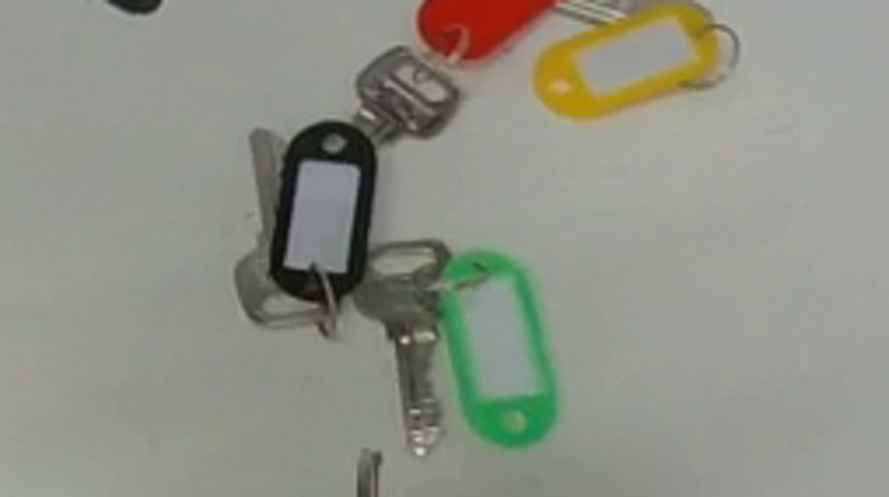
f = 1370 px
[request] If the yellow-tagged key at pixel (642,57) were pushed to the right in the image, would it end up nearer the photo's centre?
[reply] no
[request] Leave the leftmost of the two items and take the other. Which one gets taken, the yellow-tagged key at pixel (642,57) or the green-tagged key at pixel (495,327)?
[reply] the yellow-tagged key
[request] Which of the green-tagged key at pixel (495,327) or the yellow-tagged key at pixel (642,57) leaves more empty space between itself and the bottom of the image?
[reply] the yellow-tagged key
